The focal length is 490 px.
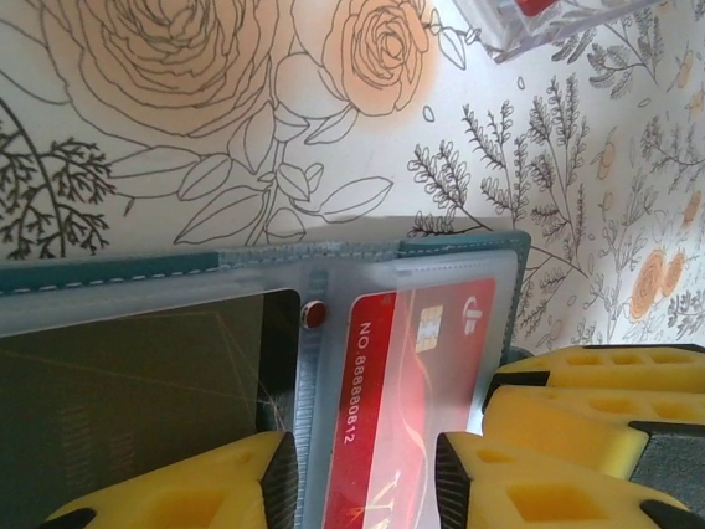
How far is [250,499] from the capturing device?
0.064 meters

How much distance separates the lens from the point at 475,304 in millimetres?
125

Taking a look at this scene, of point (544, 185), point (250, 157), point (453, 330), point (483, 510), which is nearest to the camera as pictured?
point (483, 510)

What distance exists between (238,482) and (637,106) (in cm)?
19.3

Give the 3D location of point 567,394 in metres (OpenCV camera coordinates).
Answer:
(0.054, 0.033, 0.120)

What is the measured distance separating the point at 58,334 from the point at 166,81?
0.040 meters

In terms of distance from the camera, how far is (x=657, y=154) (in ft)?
0.690

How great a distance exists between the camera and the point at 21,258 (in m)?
0.068

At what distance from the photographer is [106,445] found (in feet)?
0.239

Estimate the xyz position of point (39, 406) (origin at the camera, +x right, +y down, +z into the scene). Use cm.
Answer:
(-4.3, 1.9, 6.5)

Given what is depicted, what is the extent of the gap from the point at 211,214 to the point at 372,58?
0.149ft

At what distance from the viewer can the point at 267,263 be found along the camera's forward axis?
89 mm

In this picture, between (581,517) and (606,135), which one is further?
(606,135)

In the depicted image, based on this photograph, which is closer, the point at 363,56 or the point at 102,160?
the point at 102,160

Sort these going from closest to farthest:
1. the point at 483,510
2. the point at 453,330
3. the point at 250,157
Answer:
the point at 483,510
the point at 250,157
the point at 453,330

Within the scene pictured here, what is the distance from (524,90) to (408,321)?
0.076 metres

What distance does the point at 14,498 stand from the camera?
0.066 meters

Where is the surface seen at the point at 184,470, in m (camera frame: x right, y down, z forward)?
(-0.026, 0.031, 0.073)

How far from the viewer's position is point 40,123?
0.065 m

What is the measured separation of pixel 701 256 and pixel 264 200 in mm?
328

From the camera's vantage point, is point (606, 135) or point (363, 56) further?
point (606, 135)

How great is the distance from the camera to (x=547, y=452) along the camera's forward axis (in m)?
0.112

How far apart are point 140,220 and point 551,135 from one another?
0.124 m
